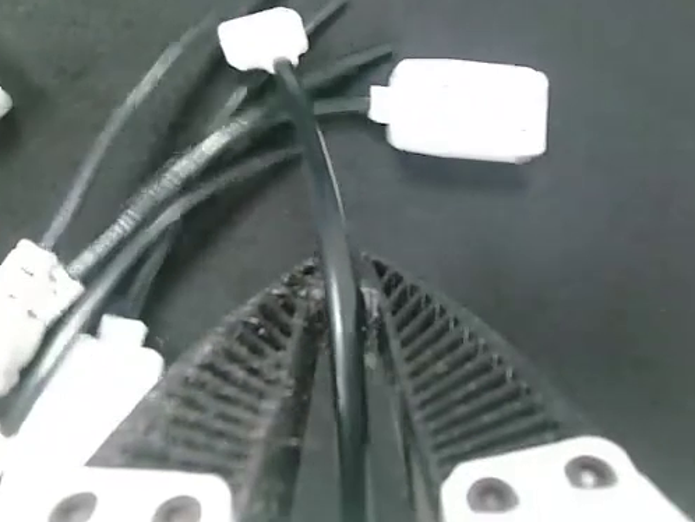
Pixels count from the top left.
**Gust hitting the white socket on its outward-facing side: would it move right or left in the photo?**
left

**After mirroring the image left-to-right, would the two-prong plug sit to the right or left of the white socket?**
right

